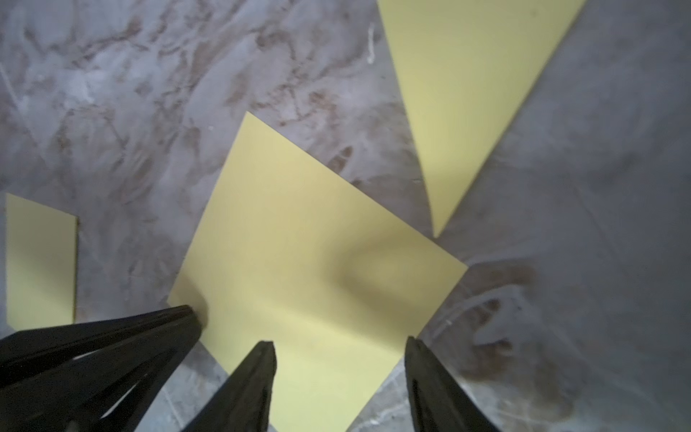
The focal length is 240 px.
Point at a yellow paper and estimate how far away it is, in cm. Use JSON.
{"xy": [308, 270], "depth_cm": 13.7}
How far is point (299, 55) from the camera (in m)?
0.13
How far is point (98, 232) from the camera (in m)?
0.21
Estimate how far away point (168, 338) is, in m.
0.14
